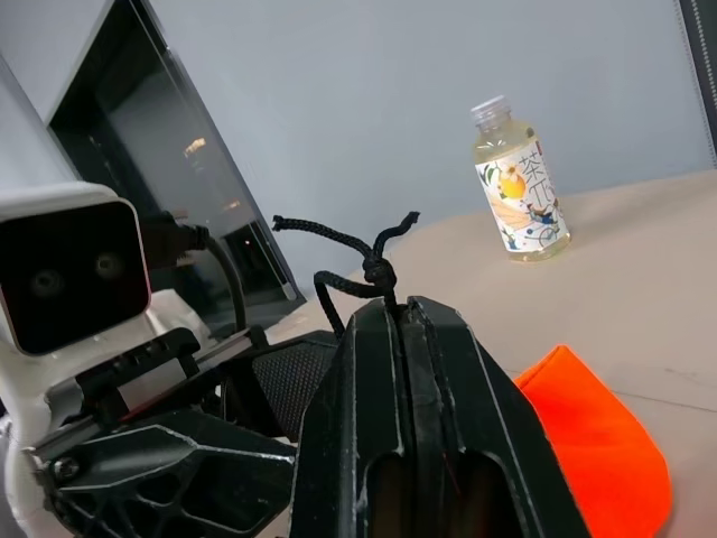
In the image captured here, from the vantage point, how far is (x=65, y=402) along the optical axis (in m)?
0.123

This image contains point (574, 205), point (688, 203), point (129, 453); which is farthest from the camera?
point (574, 205)

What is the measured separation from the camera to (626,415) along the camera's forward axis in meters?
0.201

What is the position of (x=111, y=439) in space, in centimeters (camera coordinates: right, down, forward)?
(-5.6, 4.0, 10.2)

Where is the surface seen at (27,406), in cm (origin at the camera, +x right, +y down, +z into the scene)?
(-9.0, 3.8, 12.1)

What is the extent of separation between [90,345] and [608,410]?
0.214 metres

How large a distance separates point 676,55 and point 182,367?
739 millimetres

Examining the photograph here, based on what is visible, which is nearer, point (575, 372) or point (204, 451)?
point (204, 451)

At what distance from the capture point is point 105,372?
0.402 feet

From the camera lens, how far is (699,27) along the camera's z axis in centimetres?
55.3

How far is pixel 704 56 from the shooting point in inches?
22.18

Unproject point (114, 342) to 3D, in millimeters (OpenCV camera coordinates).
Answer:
(-78, 24, 145)

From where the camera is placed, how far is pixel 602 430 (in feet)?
0.641

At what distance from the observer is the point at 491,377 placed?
6.7cm

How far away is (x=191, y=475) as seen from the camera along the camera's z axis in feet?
0.276

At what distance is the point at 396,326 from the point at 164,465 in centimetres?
5.5

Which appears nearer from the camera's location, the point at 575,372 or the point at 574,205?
the point at 575,372

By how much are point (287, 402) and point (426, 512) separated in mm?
102

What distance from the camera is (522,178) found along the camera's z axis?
440 mm

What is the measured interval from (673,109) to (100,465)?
0.776m

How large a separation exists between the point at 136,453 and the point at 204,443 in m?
0.023

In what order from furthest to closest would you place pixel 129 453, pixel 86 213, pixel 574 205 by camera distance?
pixel 574 205 > pixel 86 213 > pixel 129 453

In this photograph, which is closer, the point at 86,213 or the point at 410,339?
the point at 410,339
